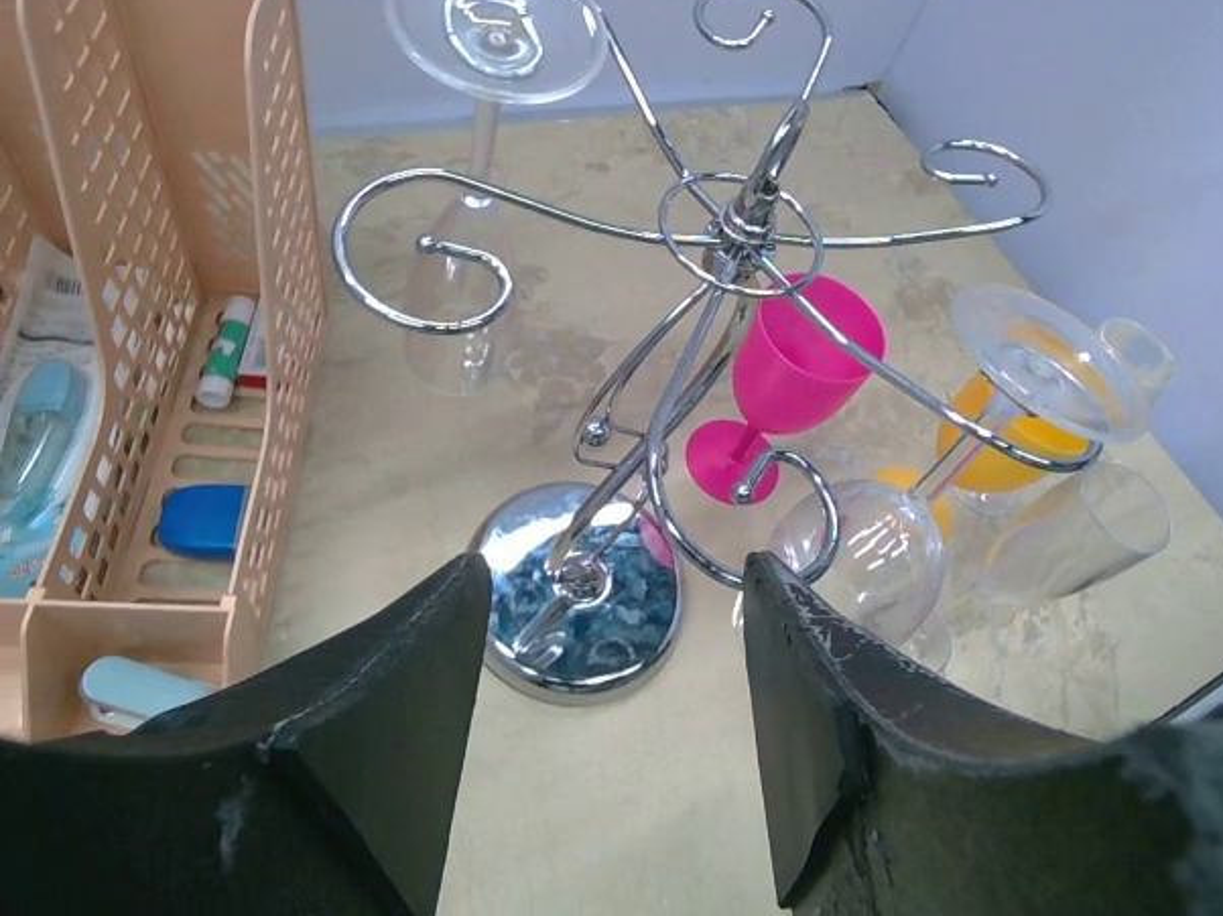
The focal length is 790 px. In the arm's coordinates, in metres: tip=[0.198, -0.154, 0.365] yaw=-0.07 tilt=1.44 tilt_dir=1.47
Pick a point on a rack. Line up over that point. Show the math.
Rack: at (722, 226)
Where the gripper would land: (476, 835)
Gap right in the picture ≈ 0.037 m
Gap up in the picture ≈ 0.135 m
Picture right, in the arm's axes = (cos(yaw), sin(yaw)) = (cos(-0.07), sin(-0.07)) = (0.998, -0.070)
Picture up, in the arm's axes = (-sin(yaw), cos(yaw)) = (0.070, 0.998)
Move = gap right × picture right + gap up × picture up = 0.037 × (0.998, -0.070) + 0.135 × (0.070, 0.998) = (0.046, 0.132) m
Goal = tip + move = (0.198, -0.154) + (0.046, 0.132) = (0.244, -0.022) m
Distance to move = √(0.046² + 0.132²) = 0.140 m
Lined up before moving (within 0.02 m)? 0.140 ≥ 0.02, so no
